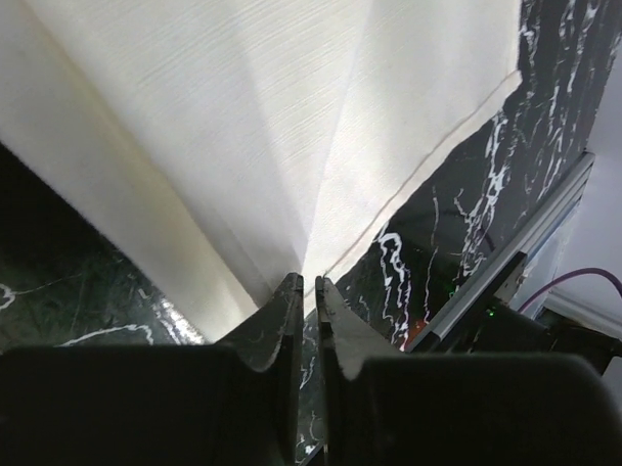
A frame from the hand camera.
farther from lens, pixel (556, 344) or pixel (6, 306):
Pixel (556, 344).
pixel (219, 190) vs pixel (529, 3) nearer:
Pixel (219, 190).
depth reading for pixel (148, 34):
10.5 cm.
depth to pixel (588, 305):
67.2 cm.
pixel (470, 169) depth:
28.1 cm.
pixel (588, 305) ↔ pixel (148, 34) distance:
78.9 cm.
3D dist pixel (6, 306) to pixel (219, 190):
7.0 cm.
